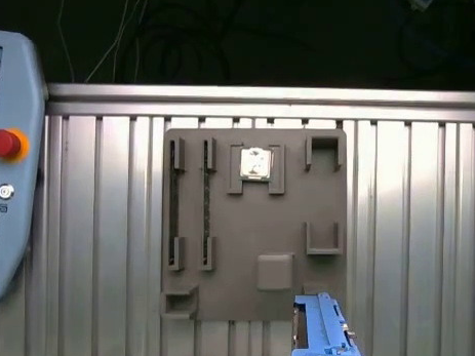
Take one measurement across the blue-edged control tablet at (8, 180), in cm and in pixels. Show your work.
Physical size ≈ 27.4 cm
Endpoints: (8, 33), (8, 286)
Apparent size = 286 - 33 = 253 px
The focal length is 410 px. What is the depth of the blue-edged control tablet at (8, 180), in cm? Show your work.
Depth = focal length * physical size / apparent size = 410 * 27.4 / 253 = 44.4 cm
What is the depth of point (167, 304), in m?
0.428
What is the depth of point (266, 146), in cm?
45.4
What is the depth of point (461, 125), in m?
0.470
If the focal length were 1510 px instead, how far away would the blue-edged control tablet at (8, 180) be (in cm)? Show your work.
Depth = focal length * physical size / apparent size = 1510 * 27.4 / 253 = 163.5 cm
